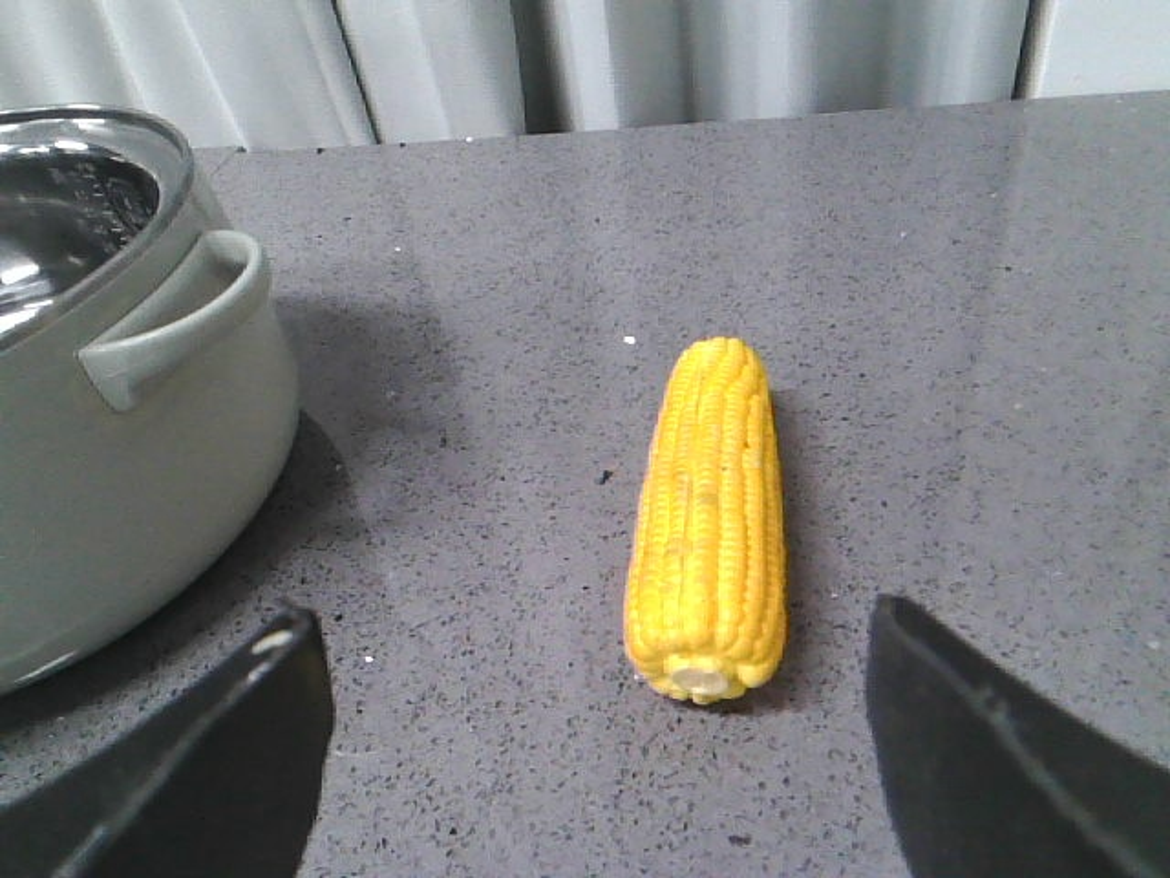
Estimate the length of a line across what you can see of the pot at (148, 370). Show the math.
Real span: about 20.1 cm
Edge pixels: (148, 116), (148, 613)
Span in the image = 613 - 116 = 497 px
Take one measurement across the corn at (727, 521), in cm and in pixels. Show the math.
Real span: about 4.8 cm
Edge pixels: (638, 521), (781, 521)
Span in the image = 781 - 638 = 143 px
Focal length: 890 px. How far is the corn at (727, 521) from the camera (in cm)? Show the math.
Depth = focal length * real span / span in the image = 890 * 4.8 / 143 = 29.9 cm
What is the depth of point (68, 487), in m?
0.285
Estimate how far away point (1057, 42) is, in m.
0.583
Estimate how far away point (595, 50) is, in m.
0.623
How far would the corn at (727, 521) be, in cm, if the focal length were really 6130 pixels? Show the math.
Depth = focal length * real span / span in the image = 6130 * 4.8 / 143 = 205.8 cm
